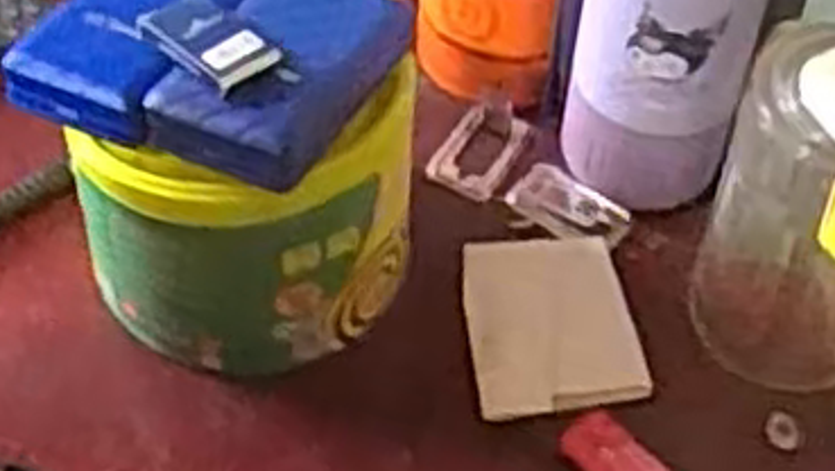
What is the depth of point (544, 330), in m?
0.613
